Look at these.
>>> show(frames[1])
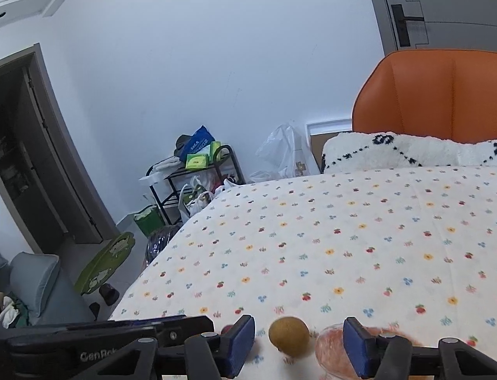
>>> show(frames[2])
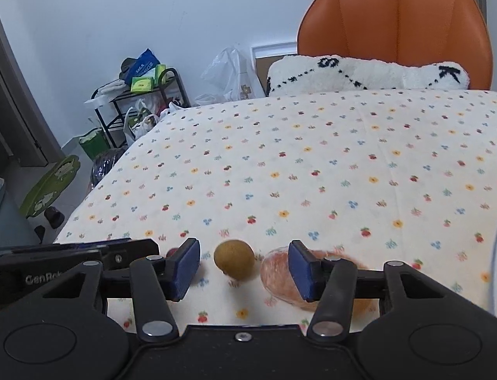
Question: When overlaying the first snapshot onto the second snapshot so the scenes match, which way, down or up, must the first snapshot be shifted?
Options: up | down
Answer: up

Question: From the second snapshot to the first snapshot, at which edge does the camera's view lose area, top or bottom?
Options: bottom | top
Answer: bottom

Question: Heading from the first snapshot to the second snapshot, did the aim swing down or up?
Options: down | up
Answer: down

